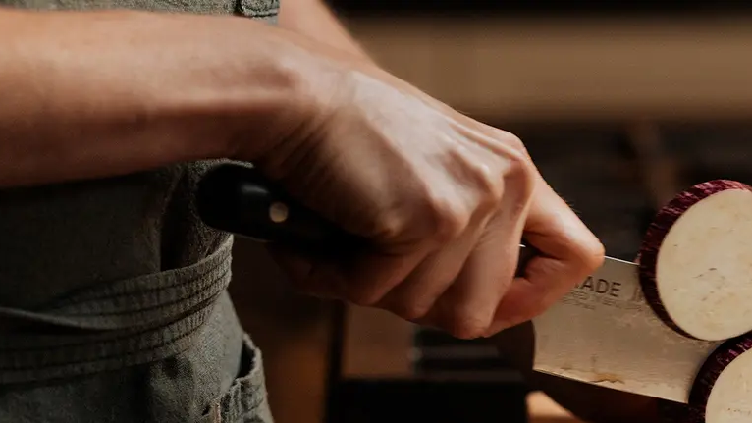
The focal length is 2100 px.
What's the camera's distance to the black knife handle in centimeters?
78.2 cm
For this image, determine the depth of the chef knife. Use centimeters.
92.3 cm
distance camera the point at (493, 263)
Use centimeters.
82.4 cm
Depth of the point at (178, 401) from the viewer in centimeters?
83.3 cm
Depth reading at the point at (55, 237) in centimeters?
78.0 cm
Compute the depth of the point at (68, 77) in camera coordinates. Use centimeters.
72.6 cm
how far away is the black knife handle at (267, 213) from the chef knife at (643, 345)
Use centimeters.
20.6 cm
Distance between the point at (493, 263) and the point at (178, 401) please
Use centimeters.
13.7 cm
